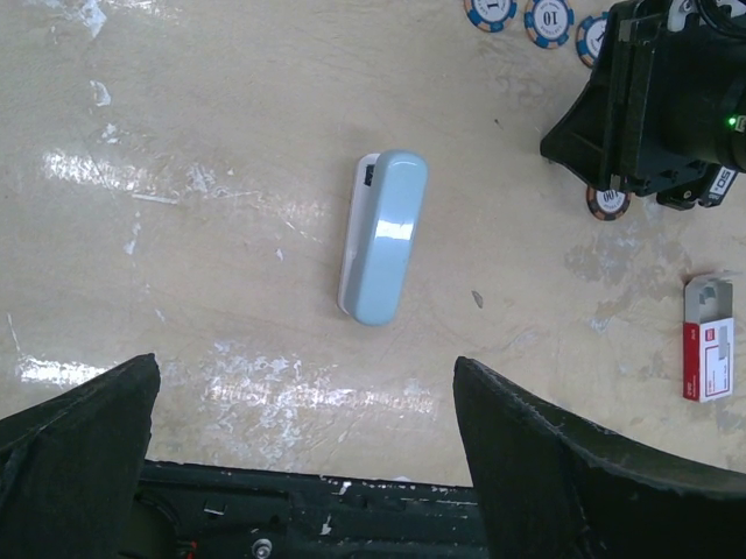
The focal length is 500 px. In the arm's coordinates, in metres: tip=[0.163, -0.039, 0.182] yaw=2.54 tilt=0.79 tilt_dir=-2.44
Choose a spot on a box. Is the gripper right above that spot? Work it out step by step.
Box: pixel (708, 342)
Going straight down, the gripper lands at: (246, 298)
Offset right in the image ≈ 0.374 m
Offset up in the image ≈ -0.044 m
Image right, in the arm's axes = (cos(yaw), sin(yaw)) = (cos(2.54), sin(2.54)) = (-0.824, 0.566)
Image up, in the arm's axes = (-sin(yaw), cos(yaw)) = (-0.566, -0.824)
Move = offset right × image right + offset up × image up = 0.374 × (-0.824, 0.566) + (-0.044) × (-0.566, -0.824) = (-0.283, 0.248) m
Target = tip + move = (0.163, -0.039) + (-0.283, 0.248) = (-0.120, 0.209) m
Length of the move = √((-0.283)² + 0.248²) = 0.376 m
Lined up (within 0.02 m)? 0.376 ≥ 0.02, so no
